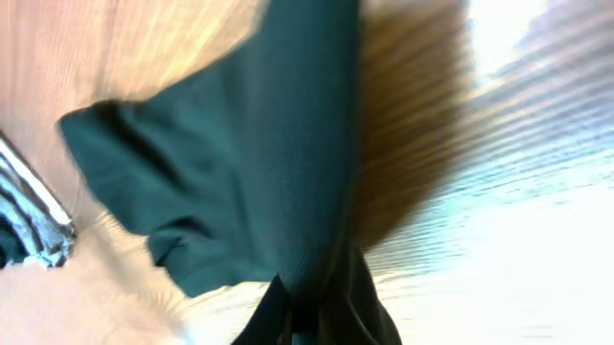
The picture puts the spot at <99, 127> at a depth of twenty-nine centimetres.
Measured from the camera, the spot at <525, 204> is fourteen centimetres away.
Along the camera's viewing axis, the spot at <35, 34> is thirty-two centimetres out.
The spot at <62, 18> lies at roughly twenty-eight centimetres from the camera.
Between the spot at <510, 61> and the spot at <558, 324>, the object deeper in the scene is the spot at <558, 324>.
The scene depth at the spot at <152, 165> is twenty-eight centimetres.
